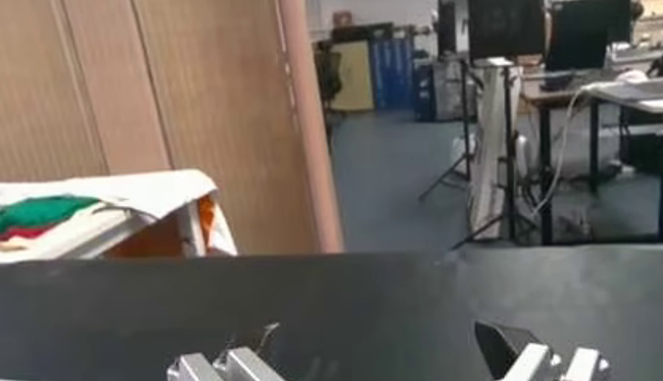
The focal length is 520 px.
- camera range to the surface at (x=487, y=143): 8.3 ft
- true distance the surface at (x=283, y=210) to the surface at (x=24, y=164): 3.3 ft
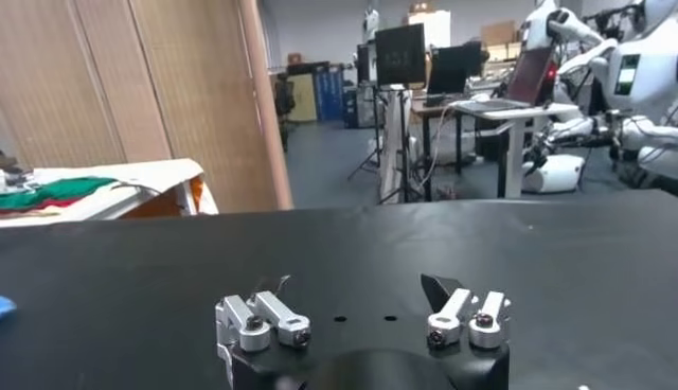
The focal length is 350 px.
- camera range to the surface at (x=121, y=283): 1.6 ft
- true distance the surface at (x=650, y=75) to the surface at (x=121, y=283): 6.6 ft
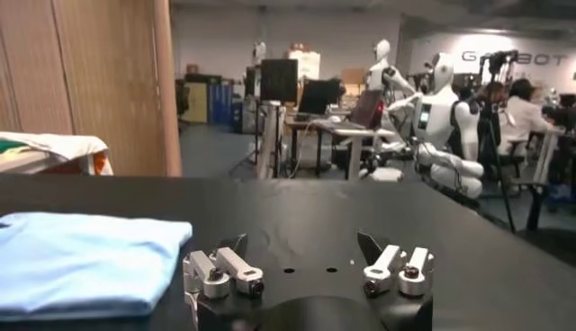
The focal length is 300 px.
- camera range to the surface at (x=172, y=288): 1.2 ft
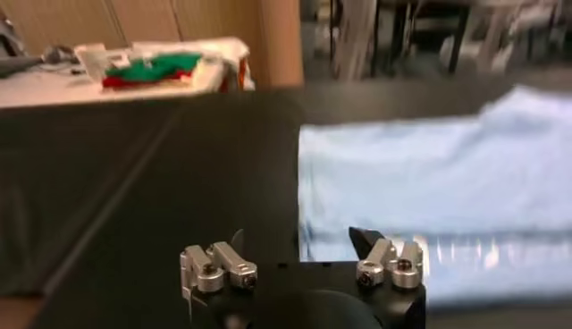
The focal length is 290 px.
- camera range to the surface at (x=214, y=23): 5.6 ft
